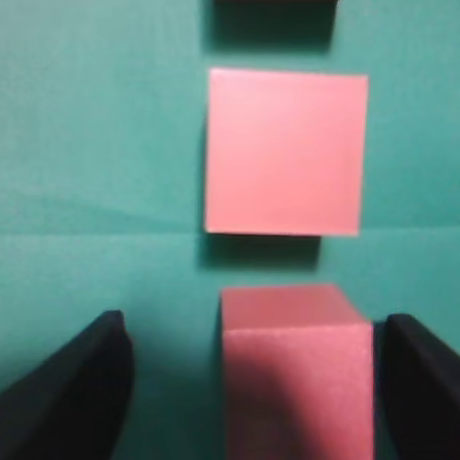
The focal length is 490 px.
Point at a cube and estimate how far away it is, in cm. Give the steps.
Position in the image: (286, 130)
Opposite edges: (281, 234), (289, 73)
Size in pixels = √((289 − 281)² + (234 − 73)²) = 161 px
True size ≈ 3.0 cm
Distance = focal length × true size / size in pixels = 490 × 3.0 / 161 = 9.1 cm
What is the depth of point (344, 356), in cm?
9.7
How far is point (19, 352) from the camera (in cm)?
12.2
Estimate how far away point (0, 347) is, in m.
0.121
